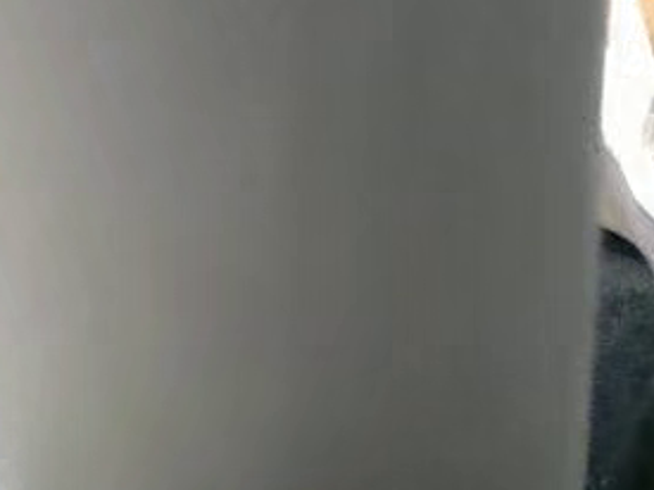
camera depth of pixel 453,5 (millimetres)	52
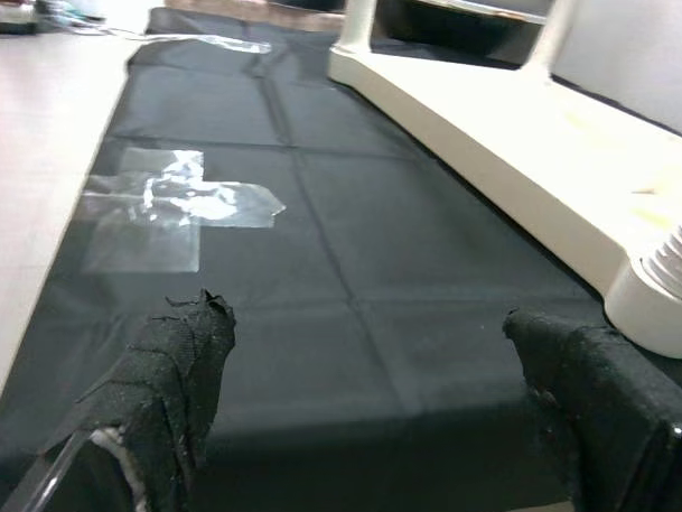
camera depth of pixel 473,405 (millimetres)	194
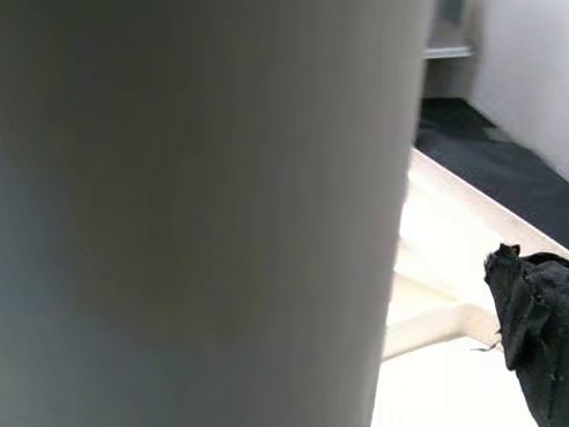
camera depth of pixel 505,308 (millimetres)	88
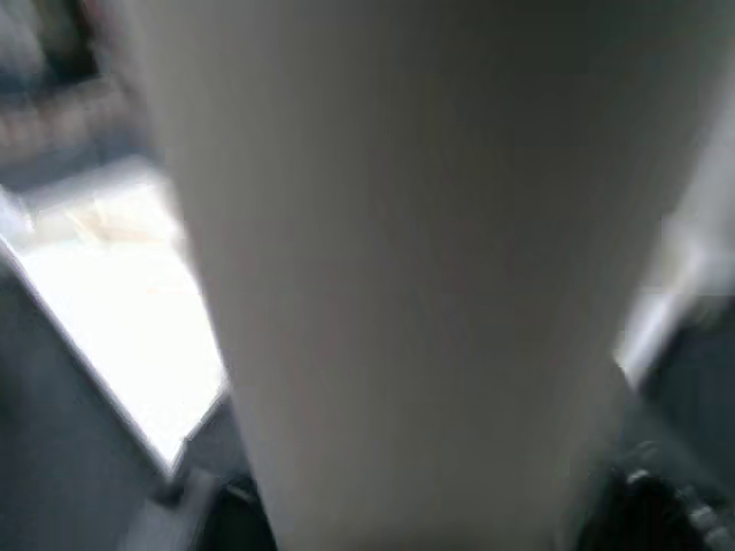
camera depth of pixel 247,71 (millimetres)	34
